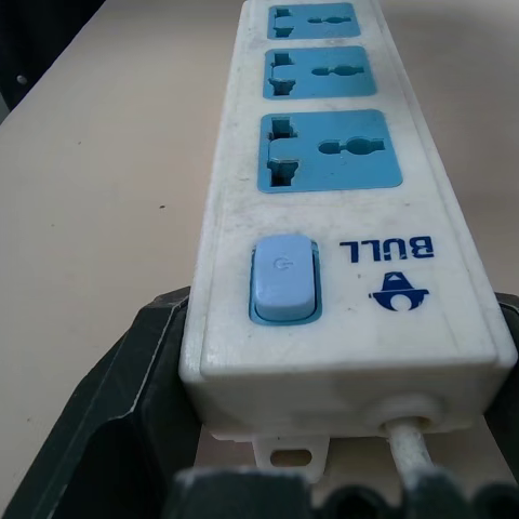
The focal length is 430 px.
Prompt: What's the range from the camera to the pale blue switch in millimetres? Digits only.
Response: 72

Prompt: For my lab report, what is the width of the pale blue switch in millimetres? Digits only.
Response: 11

